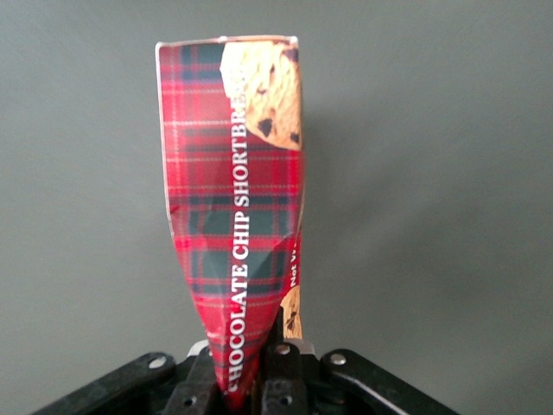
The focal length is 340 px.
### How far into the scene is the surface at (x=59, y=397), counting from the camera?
Somewhere near 25.8 centimetres.

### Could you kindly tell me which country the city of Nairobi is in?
Kenya

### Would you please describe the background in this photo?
The background is a plain, grey surface with a soft shadow on the right.

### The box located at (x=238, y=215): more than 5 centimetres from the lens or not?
Yes

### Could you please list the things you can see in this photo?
I can see a red tartan package of chocolate chip shortbread and the black jaws of a gripper.

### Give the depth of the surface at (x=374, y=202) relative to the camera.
Somewhere near 22.5 centimetres.

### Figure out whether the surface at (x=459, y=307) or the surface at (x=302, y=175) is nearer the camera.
It's the surface at (x=302, y=175).

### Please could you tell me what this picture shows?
A black gripper is at the bottom edge of the picture, with a red tartan chocolate chip shortbread package, decorated with a cookie picture, standing upright at its jaws against a plain grey background.

